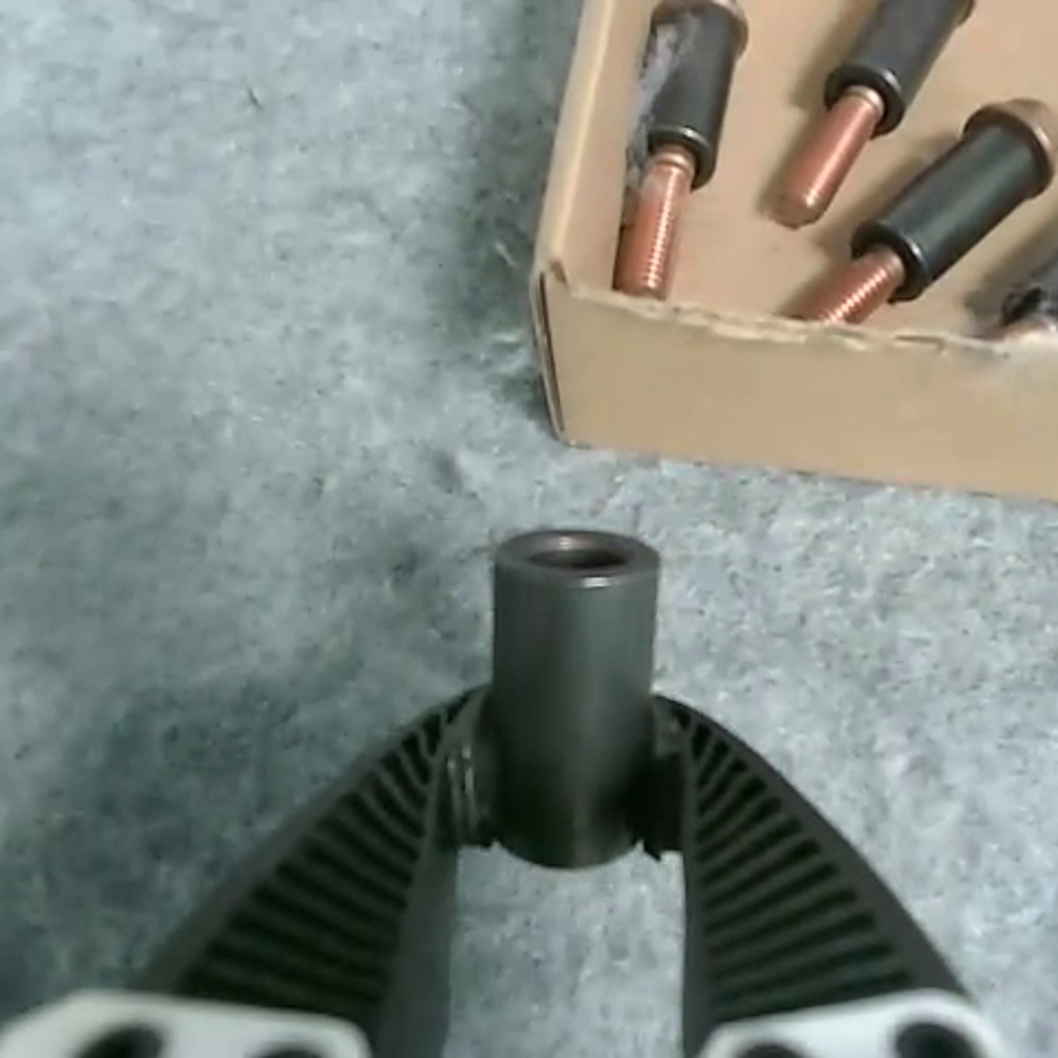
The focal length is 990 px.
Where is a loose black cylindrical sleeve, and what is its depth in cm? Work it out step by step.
Position in the image: (576, 664)
Edge pixels: (491, 695), (651, 701)
Size in the image = √((651 - 491)² + (701 - 695)²) = 160 px
Real size ≈ 1.8 cm
Distance = focal length × real size / size in the image = 990 × 1.8 / 160 = 11.1 cm
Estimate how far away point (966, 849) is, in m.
0.15
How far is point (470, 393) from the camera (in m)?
0.19
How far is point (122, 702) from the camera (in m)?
0.16
